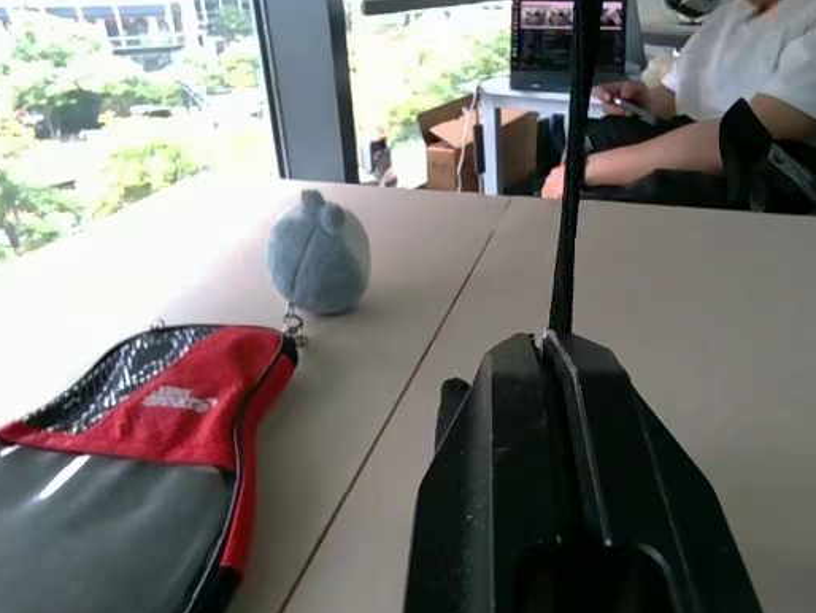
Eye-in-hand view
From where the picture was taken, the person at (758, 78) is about 87.2 cm away.
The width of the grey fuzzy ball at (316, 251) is 6.9 cm.
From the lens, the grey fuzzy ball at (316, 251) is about 38.4 cm away.
